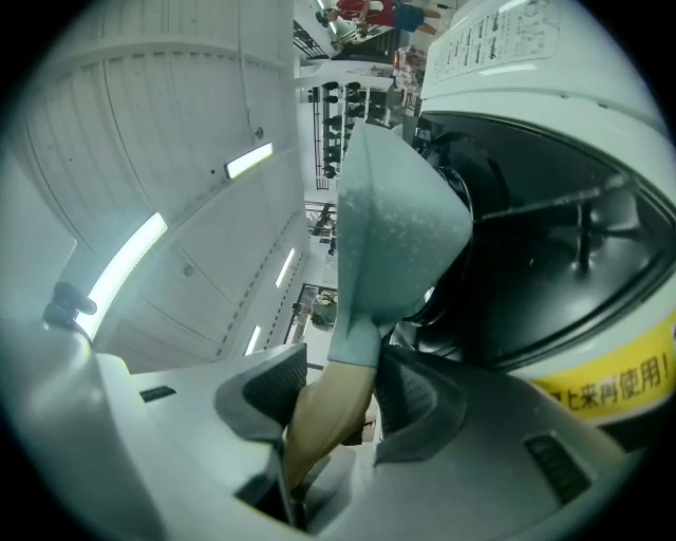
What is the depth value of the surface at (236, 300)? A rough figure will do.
Measured from the camera, the surface at (236, 300) is 2.5 m away.
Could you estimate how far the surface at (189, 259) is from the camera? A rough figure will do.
From the viewpoint of this photo, the surface at (189, 259) is 1.5 m away.
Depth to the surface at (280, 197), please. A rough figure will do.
Relative to the camera, the surface at (280, 197) sits at a depth of 3.4 m.
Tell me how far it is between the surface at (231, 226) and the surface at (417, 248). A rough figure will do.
Between the surface at (231, 226) and the surface at (417, 248), the distance is 2.8 m.
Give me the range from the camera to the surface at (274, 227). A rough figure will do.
The surface at (274, 227) has a depth from the camera of 3.4 m.
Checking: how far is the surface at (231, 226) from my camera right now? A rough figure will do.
Relative to the camera, the surface at (231, 226) sits at a depth of 2.2 m.
